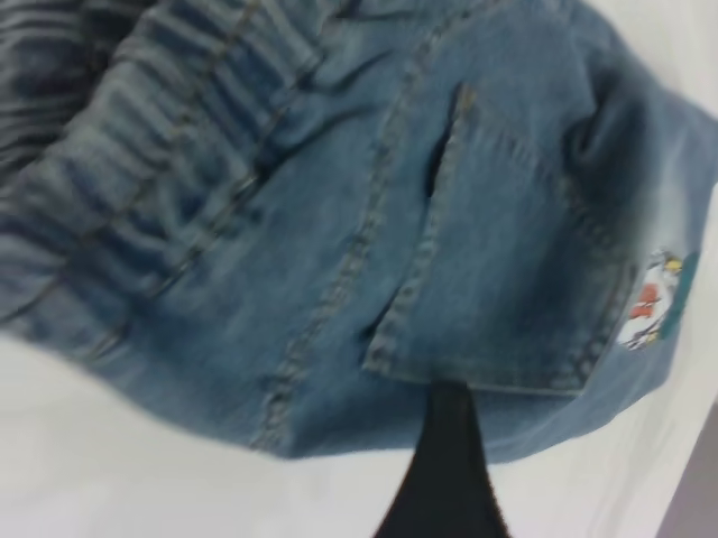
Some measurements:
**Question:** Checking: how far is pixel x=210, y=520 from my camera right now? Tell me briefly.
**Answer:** Somewhere near 23.7 cm.

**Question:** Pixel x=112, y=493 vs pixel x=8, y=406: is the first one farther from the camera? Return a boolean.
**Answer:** True

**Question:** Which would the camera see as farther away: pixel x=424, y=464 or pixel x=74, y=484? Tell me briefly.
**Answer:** Pixel x=74, y=484, I'd say.

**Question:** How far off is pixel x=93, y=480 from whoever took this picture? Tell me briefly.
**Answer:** Roughly 20.0 cm.

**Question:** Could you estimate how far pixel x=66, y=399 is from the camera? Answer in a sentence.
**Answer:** It's about 18.6 cm away.

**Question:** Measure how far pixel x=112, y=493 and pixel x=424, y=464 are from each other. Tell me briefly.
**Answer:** About 14.3 cm.

